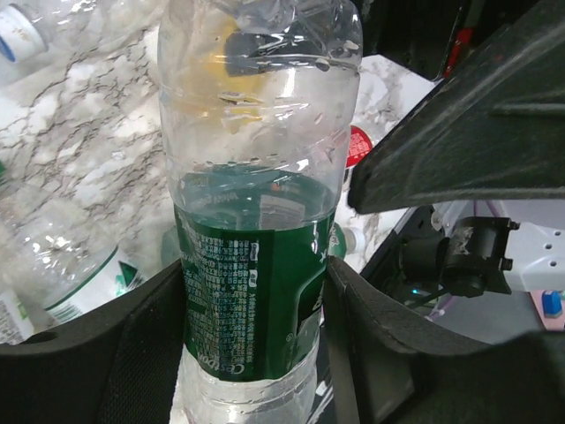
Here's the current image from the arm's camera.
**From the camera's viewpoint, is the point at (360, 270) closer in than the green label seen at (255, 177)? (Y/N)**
N

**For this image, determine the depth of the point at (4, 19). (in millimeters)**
241 mm

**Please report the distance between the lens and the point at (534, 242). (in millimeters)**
399 mm

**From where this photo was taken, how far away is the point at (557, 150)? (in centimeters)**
9.9 cm

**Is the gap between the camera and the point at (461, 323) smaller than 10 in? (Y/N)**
N

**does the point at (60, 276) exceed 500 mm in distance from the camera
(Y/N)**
N

